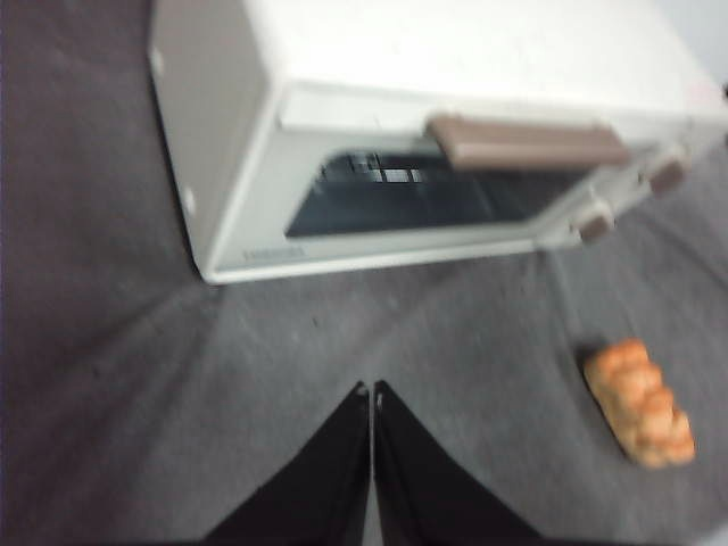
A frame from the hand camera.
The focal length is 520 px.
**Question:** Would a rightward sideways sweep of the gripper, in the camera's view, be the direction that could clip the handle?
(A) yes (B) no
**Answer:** A

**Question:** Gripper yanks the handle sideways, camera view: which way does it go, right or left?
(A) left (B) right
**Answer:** A

